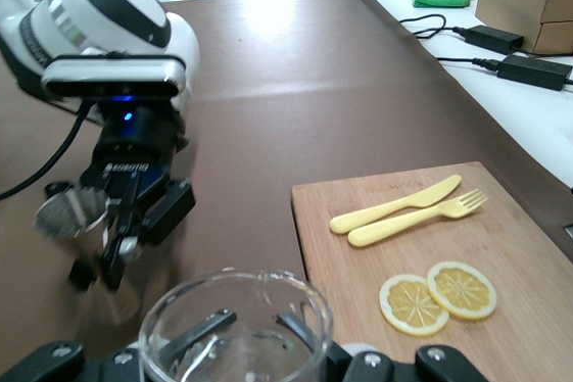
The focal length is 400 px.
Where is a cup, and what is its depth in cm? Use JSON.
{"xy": [235, 342], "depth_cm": 14.2}
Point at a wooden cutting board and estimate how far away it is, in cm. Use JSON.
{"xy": [541, 349], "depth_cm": 29.8}
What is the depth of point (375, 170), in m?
0.516
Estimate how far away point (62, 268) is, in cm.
41.9
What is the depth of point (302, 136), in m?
0.593
